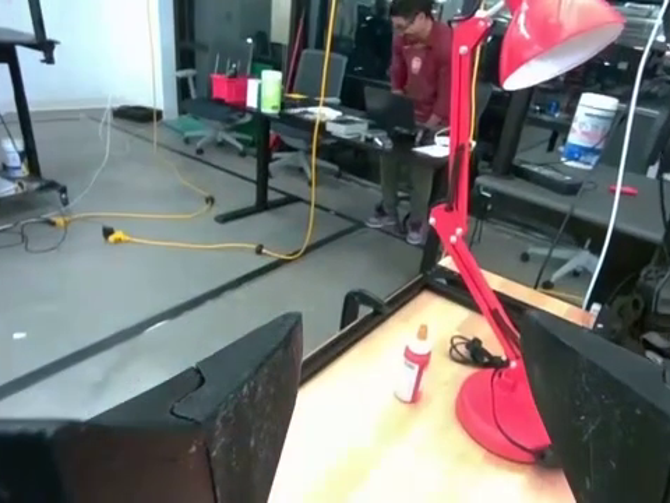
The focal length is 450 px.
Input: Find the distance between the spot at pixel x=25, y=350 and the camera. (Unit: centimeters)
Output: The spot at pixel x=25, y=350 sits about 172.1 centimeters away.
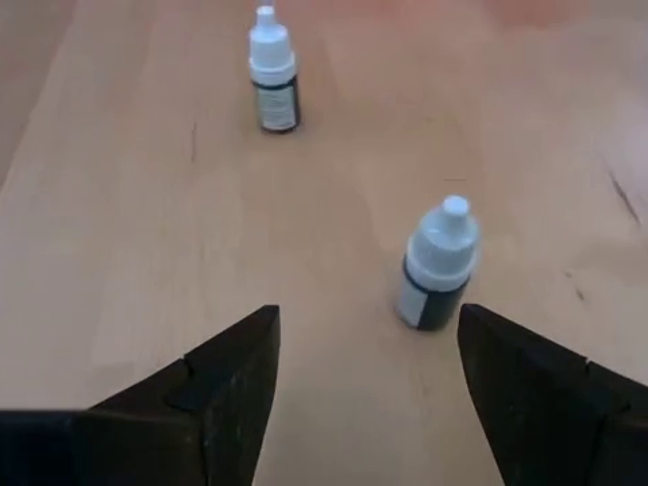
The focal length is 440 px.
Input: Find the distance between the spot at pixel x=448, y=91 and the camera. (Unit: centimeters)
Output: The spot at pixel x=448, y=91 sits about 20.6 centimeters away.
